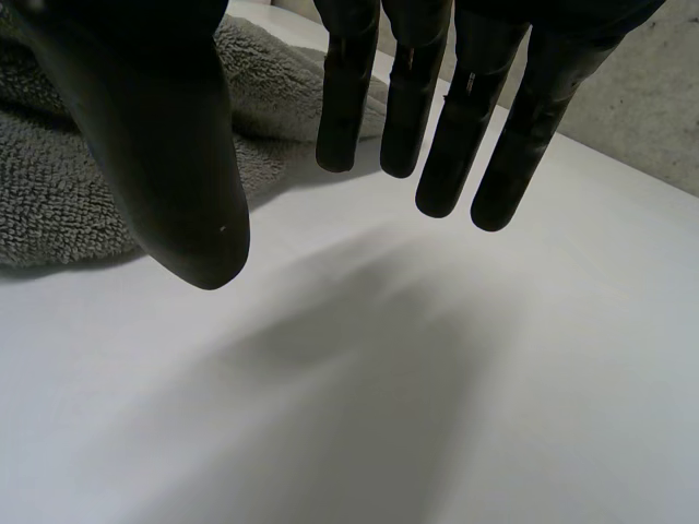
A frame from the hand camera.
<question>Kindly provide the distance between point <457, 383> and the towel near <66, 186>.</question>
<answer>Roughly 0.169 metres.</answer>
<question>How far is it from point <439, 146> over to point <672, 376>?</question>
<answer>Looks like 0.172 metres.</answer>
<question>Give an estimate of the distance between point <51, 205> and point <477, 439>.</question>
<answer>Around 0.177 metres.</answer>
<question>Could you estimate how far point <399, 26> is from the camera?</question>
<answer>It's about 0.133 metres away.</answer>
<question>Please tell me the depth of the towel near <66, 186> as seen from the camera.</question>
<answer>It's about 0.162 metres away.</answer>
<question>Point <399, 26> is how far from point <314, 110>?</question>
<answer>My estimate is 0.109 metres.</answer>
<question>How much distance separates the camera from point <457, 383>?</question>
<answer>That's 0.170 metres.</answer>
